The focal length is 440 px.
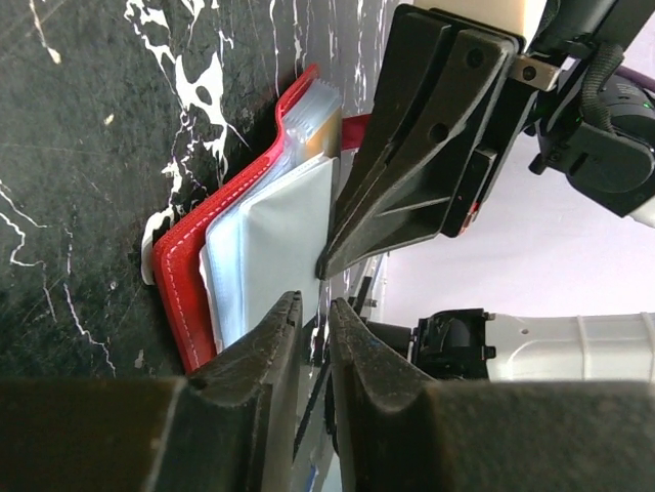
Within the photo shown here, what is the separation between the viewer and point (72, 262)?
0.304 feet

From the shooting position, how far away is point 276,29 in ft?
0.607

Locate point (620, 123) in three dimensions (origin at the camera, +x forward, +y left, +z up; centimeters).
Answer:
(25.0, -16.5, 6.9)

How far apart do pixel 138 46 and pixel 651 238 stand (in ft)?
2.404

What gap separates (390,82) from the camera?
0.204 m

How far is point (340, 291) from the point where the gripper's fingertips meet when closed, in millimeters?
253

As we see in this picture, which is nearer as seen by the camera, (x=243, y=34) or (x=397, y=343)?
(x=243, y=34)

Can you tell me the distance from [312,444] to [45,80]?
354 millimetres

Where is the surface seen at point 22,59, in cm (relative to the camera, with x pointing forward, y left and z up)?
(7.6, 5.4, 3.3)

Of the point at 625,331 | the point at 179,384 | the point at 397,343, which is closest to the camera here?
the point at 179,384

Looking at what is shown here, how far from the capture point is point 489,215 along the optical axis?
2.233 feet

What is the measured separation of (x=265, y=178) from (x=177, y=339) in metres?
0.062

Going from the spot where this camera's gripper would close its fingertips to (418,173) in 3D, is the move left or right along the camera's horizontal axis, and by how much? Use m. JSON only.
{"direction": "right", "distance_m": 0.049}

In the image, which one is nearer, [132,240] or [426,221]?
[132,240]

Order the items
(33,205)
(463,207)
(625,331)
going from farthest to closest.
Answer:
(625,331) > (463,207) > (33,205)

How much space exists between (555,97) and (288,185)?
0.631 feet

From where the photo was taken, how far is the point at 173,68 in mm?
119

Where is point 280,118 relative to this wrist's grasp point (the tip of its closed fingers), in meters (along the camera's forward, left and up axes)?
(0.026, 0.013, 0.070)

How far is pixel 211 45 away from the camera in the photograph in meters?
0.136

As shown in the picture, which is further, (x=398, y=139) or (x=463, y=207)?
(x=463, y=207)

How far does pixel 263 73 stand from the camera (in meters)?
0.176

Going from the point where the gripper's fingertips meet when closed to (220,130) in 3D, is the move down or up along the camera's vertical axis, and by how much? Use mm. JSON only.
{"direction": "up", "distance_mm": 58}

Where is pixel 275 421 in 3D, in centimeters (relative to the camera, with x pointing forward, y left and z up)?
(8.1, 1.0, -3.2)

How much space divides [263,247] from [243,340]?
0.199 feet

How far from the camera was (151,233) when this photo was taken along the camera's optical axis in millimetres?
118

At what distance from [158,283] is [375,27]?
36.9 centimetres

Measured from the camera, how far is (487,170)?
22.0 centimetres
